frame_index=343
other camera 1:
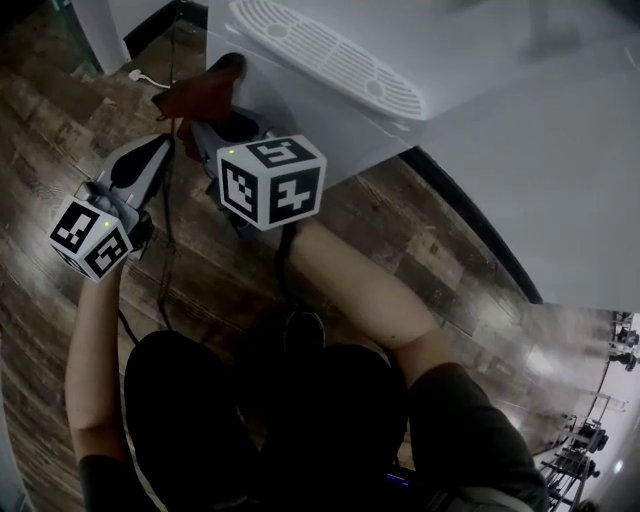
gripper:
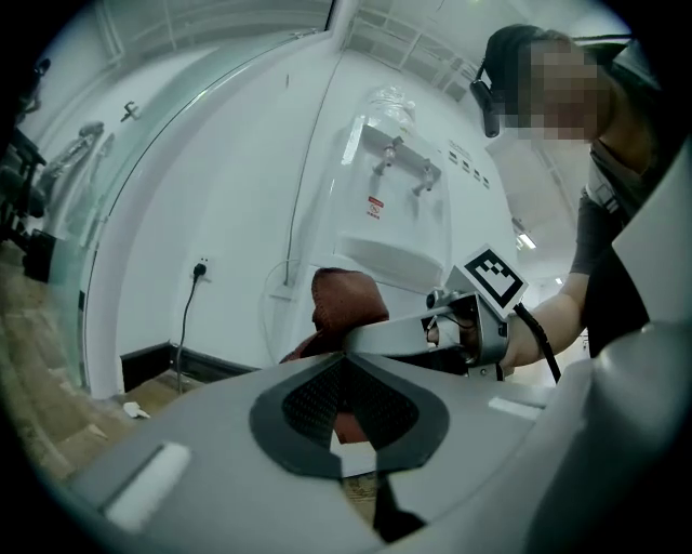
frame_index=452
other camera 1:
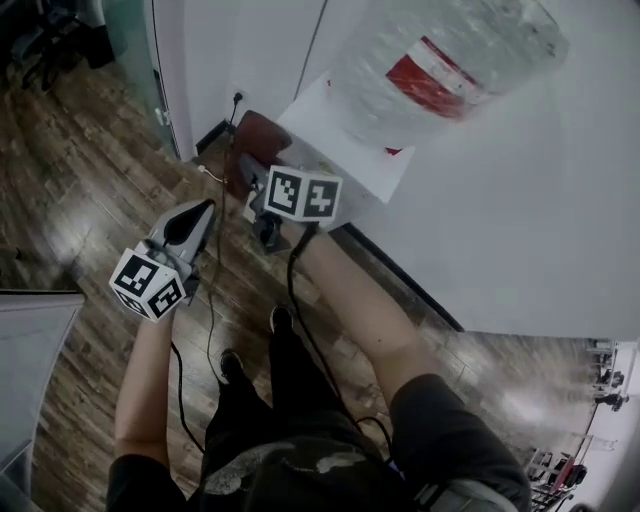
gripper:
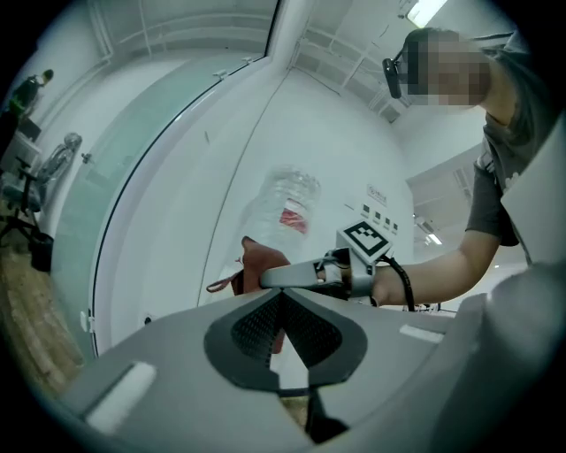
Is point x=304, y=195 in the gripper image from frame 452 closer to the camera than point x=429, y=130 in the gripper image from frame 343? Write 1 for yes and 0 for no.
1
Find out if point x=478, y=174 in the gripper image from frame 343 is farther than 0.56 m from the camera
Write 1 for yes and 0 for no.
1
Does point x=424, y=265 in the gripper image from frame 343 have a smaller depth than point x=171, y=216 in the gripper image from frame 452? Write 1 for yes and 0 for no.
1
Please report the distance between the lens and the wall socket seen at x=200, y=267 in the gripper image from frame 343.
0.411 m
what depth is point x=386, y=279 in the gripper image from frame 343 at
0.256 m
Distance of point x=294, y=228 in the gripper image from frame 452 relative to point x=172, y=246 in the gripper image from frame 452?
0.591 m
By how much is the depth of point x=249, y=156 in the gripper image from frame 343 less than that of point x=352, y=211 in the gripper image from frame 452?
0.356 m
